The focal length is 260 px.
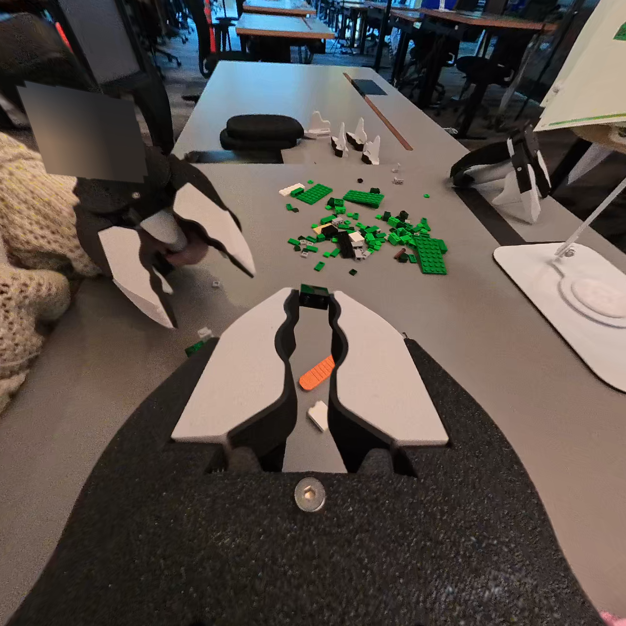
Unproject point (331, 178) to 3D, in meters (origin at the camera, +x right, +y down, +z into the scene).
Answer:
(0.036, -0.259, 0.504)

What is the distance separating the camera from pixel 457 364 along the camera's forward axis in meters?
0.27

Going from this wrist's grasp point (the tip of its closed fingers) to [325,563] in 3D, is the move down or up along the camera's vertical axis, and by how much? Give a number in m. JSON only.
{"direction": "down", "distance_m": 0.049}

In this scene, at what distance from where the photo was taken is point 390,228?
0.41m

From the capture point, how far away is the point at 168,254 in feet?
0.83

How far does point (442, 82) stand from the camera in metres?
4.20

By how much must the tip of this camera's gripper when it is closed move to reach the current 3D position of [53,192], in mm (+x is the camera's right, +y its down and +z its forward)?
(-251, -107, 111)

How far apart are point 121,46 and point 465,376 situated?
91.0 cm

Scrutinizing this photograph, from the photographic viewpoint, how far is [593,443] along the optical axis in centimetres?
22.8

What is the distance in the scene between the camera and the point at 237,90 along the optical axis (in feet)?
3.12

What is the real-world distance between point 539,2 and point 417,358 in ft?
13.95

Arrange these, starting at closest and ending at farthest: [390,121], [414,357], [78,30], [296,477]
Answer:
[296,477], [414,357], [78,30], [390,121]

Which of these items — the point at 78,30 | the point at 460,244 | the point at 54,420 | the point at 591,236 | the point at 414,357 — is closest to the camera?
the point at 414,357

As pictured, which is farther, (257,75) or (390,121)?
(257,75)

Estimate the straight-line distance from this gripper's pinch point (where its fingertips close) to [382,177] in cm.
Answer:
47.6

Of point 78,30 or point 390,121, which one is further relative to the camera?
point 390,121

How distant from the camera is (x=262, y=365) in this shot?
0.271 ft

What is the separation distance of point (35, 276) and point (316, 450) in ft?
0.96

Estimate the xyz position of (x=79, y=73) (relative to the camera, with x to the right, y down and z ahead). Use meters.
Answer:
(-0.134, -0.137, 0.150)

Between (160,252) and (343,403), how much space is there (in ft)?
0.85

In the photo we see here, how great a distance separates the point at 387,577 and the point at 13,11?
12.875 feet

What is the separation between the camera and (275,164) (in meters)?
0.53

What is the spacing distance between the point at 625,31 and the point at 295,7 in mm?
3914

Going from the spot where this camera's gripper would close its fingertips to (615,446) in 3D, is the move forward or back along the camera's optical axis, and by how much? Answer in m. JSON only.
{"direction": "forward", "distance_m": 0.084}

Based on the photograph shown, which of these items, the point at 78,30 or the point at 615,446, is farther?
the point at 78,30

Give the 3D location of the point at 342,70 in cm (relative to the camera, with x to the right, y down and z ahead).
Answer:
(14.2, -116.7, 126.6)

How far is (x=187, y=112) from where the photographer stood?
284.1 cm
